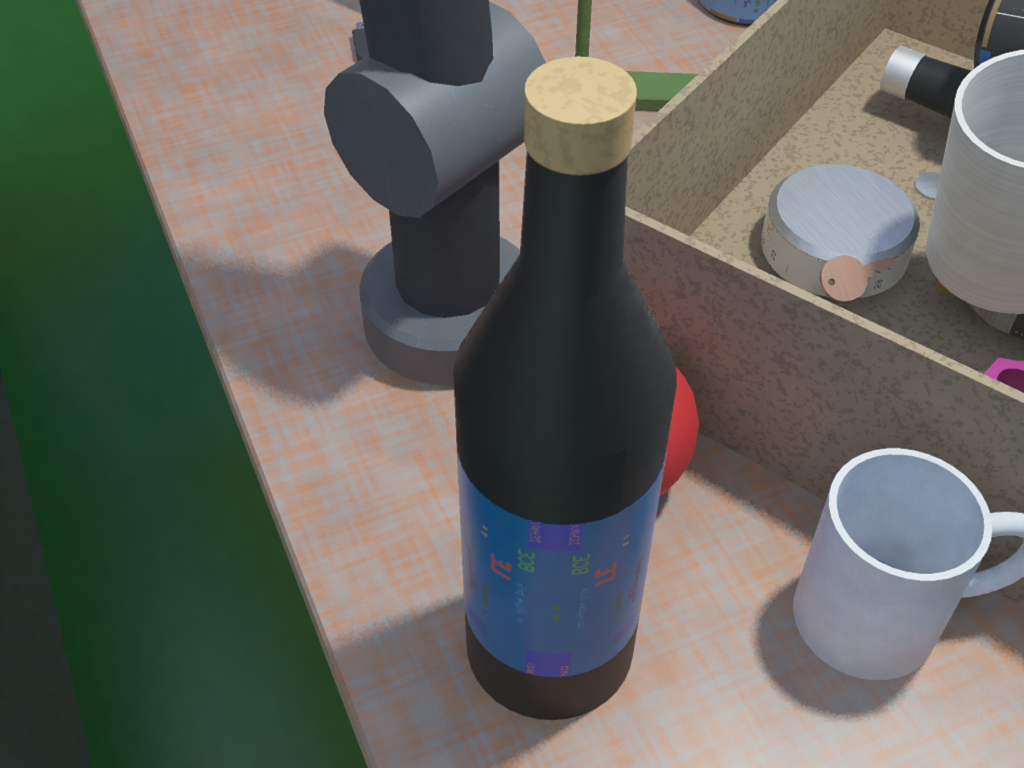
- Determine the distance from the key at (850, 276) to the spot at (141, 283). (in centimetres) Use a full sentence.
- From the key at (850, 276) to the spot at (141, 283) it is 140.7 cm.
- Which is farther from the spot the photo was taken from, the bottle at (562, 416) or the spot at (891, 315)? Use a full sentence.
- Given the bottle at (562, 416) and the spot at (891, 315), the farther one from the lens is the spot at (891, 315).
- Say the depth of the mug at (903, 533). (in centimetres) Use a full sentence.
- The estimated depth of the mug at (903, 533) from the camera is 56.0 cm.
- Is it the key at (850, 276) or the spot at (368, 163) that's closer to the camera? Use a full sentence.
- Of the two, the key at (850, 276) and the spot at (368, 163), the one nearest the camera is the spot at (368, 163).
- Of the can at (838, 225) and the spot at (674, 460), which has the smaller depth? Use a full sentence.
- For the can at (838, 225) versus the spot at (674, 460), closer to the camera is the spot at (674, 460).
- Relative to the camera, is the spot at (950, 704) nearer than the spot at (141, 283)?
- Yes
